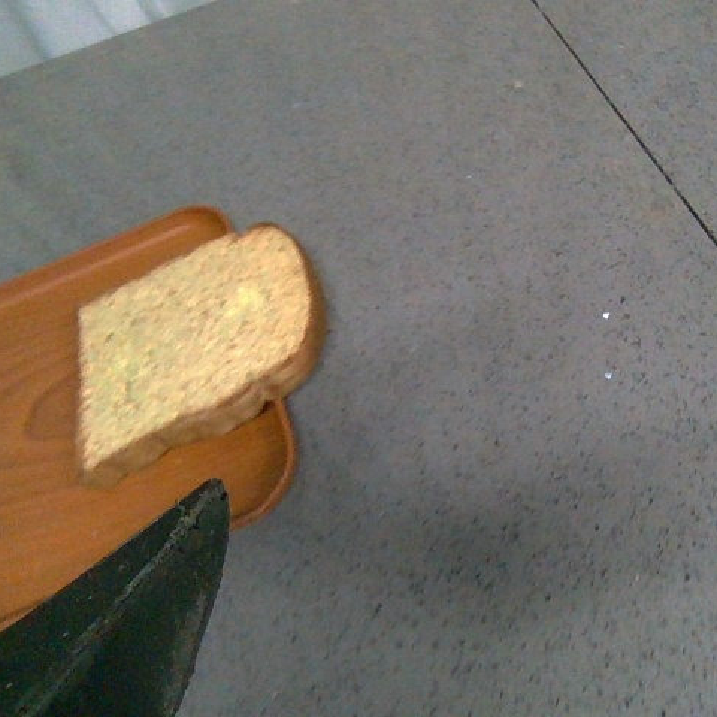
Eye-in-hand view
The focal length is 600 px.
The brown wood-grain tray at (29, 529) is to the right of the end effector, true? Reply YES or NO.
NO

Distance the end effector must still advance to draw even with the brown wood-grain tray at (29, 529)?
I'd say 5.5 in.

